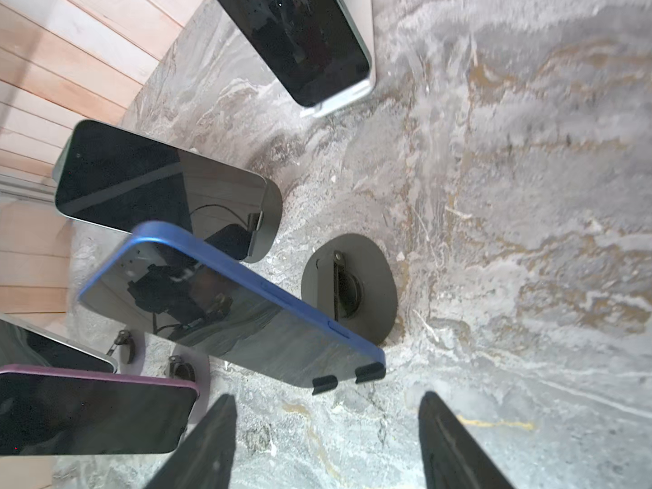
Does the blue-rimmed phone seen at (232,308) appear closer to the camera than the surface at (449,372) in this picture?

yes

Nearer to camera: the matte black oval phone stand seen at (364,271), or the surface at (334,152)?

the matte black oval phone stand seen at (364,271)

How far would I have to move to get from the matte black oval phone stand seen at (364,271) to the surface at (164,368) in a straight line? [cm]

29.9 cm

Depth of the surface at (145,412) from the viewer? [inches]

10.6 in

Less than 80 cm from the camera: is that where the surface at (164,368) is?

yes

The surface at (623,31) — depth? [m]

0.150 m

